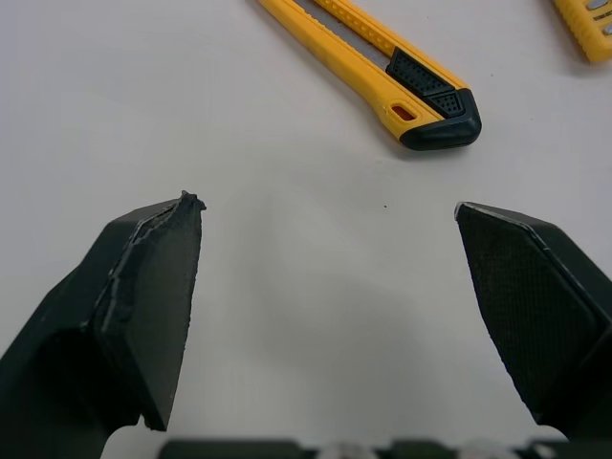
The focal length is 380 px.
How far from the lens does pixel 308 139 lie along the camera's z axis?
0.156 meters

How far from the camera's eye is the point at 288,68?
0.172 metres

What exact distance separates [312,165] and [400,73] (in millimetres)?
55

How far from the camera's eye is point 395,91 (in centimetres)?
15.2

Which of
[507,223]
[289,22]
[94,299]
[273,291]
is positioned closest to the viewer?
[94,299]

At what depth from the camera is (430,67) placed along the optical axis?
15.5 centimetres

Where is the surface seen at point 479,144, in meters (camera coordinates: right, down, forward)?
(0.068, -0.032, 0.145)

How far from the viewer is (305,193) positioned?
0.475ft

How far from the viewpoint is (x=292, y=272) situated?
0.426 ft

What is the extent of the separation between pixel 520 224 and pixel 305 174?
0.089 meters

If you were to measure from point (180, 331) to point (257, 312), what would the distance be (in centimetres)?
4.7

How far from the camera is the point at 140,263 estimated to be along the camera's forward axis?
0.061m

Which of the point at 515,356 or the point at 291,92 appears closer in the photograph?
the point at 515,356

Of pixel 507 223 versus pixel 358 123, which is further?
pixel 358 123

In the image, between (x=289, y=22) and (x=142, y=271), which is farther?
(x=289, y=22)

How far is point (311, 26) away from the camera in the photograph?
0.173 meters

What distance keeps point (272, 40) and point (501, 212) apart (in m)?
0.143

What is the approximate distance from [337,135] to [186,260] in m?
0.092

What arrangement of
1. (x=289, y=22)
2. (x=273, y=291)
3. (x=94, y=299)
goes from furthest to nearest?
1. (x=289, y=22)
2. (x=273, y=291)
3. (x=94, y=299)

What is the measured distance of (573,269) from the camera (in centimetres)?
6.2

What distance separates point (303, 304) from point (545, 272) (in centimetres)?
7.5

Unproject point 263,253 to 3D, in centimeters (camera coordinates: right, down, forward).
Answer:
(-1.5, 0.9, 13.4)

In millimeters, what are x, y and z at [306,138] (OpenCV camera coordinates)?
(1, -37, 156)
